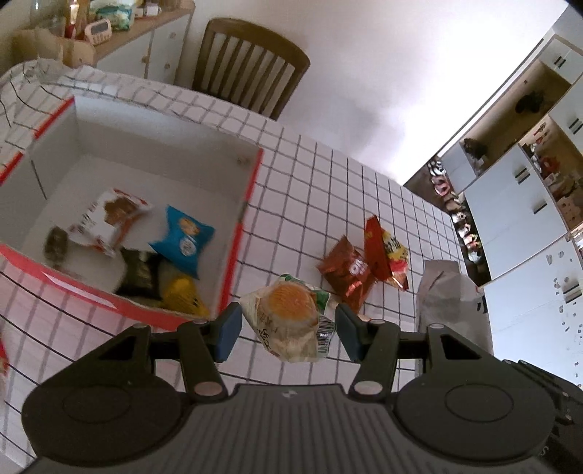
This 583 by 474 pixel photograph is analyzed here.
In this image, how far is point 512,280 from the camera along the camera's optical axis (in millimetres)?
1496

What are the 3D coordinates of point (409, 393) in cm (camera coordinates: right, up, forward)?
(3.0, -3.7, 5.5)

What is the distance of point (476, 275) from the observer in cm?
191.8

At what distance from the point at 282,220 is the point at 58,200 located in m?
0.32

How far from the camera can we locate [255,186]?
1.329 ft

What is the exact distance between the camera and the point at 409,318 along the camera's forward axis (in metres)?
0.41

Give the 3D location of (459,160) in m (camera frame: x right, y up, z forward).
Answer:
(1.758, 0.844, 2.320)

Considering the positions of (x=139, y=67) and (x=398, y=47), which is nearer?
(x=139, y=67)

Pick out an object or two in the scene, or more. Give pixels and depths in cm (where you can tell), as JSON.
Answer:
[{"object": "blue packet", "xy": [182, 237], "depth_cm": 27.6}, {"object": "white plastic bag", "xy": [445, 292]}]

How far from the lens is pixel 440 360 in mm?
66

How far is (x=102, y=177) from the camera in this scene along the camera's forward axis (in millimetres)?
302

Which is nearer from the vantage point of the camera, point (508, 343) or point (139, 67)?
point (139, 67)

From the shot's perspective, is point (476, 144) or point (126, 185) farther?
point (476, 144)

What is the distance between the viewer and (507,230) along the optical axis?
1.65 metres

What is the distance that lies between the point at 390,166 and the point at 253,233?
113.0cm

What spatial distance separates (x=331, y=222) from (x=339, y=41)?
81.7 centimetres

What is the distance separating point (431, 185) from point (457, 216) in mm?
401

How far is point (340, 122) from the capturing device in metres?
1.11
